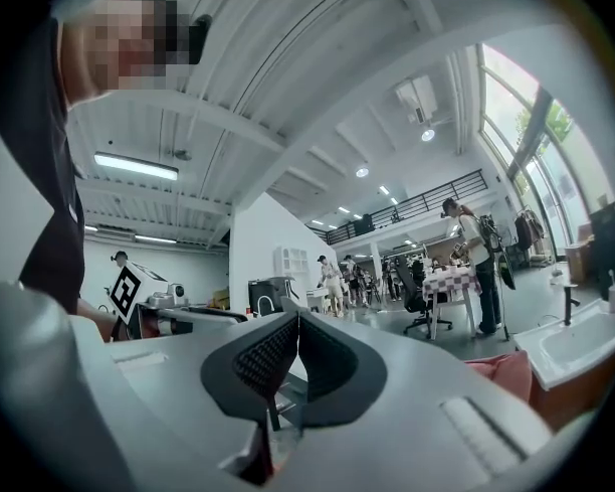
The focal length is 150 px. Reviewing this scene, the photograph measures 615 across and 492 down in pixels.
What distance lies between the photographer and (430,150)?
4.181m

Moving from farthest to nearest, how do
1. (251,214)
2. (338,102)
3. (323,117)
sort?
1. (251,214)
2. (323,117)
3. (338,102)

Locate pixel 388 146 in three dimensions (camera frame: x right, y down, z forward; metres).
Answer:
(3.061, -3.679, 4.675)

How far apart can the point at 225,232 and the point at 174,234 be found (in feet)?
5.684

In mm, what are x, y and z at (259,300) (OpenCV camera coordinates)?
(-616, 711, 1874)

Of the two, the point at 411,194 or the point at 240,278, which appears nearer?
the point at 240,278

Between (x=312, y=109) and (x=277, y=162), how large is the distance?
70.2 cm

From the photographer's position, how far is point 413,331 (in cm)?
175.6

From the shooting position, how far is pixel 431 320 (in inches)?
65.84

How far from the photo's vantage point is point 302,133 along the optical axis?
1247 mm

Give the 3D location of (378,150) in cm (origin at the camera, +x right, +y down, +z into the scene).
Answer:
(276.2, -364.3, 496.0)

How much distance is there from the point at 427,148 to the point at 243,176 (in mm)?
6361

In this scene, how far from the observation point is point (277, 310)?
2063 mm

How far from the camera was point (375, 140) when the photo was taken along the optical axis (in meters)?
4.548

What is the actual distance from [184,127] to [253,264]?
2.377 meters

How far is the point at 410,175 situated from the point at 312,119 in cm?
636.0

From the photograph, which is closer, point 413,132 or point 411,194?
point 413,132

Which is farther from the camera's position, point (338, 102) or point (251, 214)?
point (251, 214)

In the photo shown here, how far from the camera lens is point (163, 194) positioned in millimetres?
1847

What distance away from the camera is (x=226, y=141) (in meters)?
1.238

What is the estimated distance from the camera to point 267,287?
219.5cm

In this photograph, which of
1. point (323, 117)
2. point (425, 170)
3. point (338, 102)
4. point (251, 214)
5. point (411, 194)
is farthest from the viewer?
point (411, 194)

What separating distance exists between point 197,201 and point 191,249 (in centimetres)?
249.0
